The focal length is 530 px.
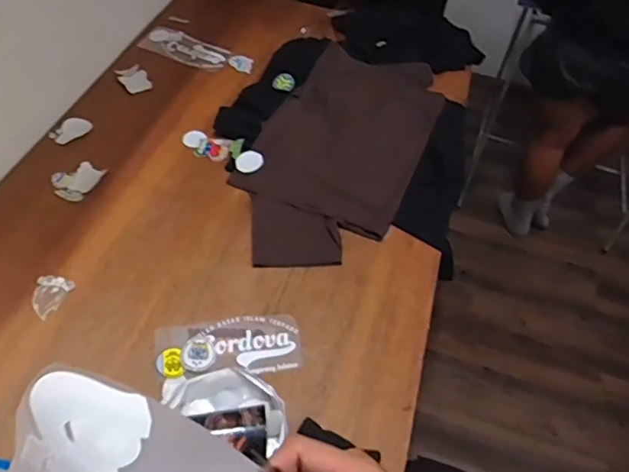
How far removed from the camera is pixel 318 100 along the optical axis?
129.1 cm

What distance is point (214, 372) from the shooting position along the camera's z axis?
2.718ft

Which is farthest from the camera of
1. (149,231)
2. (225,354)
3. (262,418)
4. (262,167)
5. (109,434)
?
(262,167)

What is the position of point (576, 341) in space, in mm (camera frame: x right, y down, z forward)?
(950, 381, 1977)

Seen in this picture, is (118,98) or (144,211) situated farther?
(118,98)

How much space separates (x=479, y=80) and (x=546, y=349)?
1.209m

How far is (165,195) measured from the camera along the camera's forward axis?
109.7 centimetres

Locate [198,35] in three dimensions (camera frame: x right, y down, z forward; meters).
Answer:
(-0.321, -0.551, 1.458)

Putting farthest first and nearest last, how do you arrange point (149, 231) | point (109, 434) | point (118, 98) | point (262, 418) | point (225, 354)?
point (118, 98), point (149, 231), point (225, 354), point (262, 418), point (109, 434)

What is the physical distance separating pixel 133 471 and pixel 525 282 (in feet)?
6.672

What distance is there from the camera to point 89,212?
1058 millimetres

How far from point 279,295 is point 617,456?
4.569 ft

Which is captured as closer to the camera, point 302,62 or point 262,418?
point 262,418

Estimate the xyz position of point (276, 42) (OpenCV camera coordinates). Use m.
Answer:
(-0.105, -0.533, 1.469)

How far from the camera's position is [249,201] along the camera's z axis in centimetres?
110.6

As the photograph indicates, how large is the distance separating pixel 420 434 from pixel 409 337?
83.8cm

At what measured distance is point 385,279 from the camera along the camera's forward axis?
1040 mm

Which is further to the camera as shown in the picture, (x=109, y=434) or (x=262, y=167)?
(x=262, y=167)

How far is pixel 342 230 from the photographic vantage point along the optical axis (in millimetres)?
1087

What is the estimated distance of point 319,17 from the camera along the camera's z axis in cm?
158.7

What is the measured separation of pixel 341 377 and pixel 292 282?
20.7 cm

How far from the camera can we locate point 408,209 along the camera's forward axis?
44.34 inches

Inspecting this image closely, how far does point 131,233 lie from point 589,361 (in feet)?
5.476
